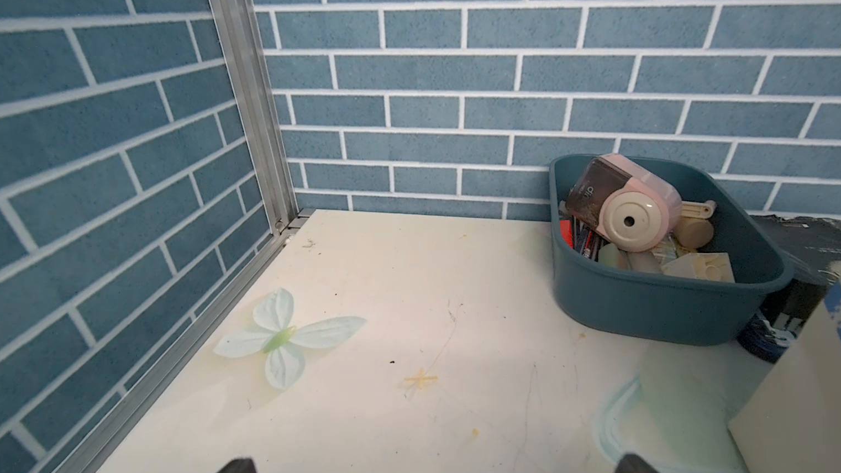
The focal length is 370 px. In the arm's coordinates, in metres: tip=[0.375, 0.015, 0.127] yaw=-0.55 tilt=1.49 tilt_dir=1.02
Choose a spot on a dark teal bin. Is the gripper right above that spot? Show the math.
Dark teal bin: pixel (697, 312)
Spot straight below the gripper: below the image
Error right in the image ≈ 0.188 m
Error up in the image ≈ 0.148 m
Image right, in the arm's axes = (cos(yaw), sin(yaw)) = (cos(-0.55), sin(-0.55)) = (0.853, -0.523)
Image up, in the arm's axes = (-sin(yaw), cos(yaw)) = (0.523, 0.853)
Move = error right * image right + error up * image up = 0.188 * (0.853, -0.523) + 0.148 * (0.523, 0.853) = (0.238, 0.028) m
New position = tip + move = (0.375, 0.015) + (0.238, 0.028) = (0.613, 0.043) m
Length of the move = sqrt(0.238^2 + 0.028^2) = 0.240 m
Lined up (within 0.02 m)? 0.240 >= 0.02, so no
